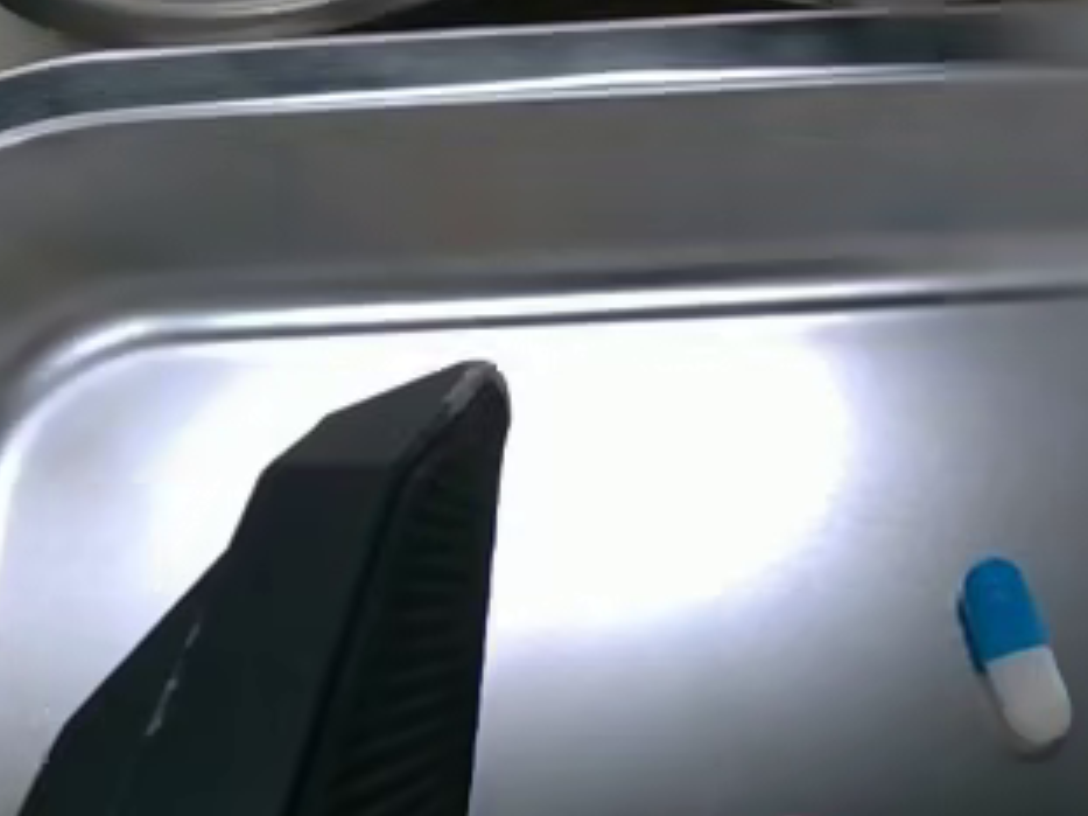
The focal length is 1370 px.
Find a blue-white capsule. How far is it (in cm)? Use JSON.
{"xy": [1005, 632], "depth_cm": 15.9}
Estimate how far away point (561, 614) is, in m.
0.162
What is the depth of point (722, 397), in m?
0.175
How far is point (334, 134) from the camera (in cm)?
16.5
